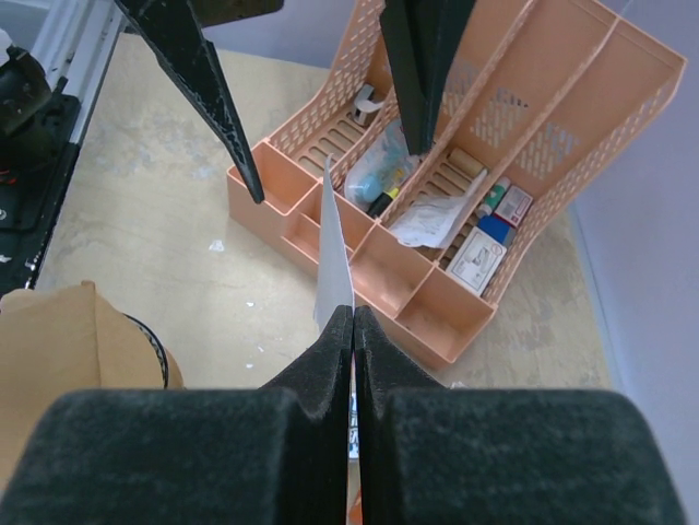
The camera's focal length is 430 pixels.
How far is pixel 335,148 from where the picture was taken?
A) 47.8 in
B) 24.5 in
B) 24.5 in

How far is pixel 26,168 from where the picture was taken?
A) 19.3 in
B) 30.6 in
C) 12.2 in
A) 19.3 in

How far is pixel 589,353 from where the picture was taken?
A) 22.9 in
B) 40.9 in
A) 22.9 in

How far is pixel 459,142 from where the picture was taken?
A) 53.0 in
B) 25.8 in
B) 25.8 in

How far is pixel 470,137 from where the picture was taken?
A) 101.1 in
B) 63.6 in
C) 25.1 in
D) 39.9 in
C) 25.1 in

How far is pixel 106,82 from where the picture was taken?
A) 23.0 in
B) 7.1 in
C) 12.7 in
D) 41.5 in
A) 23.0 in

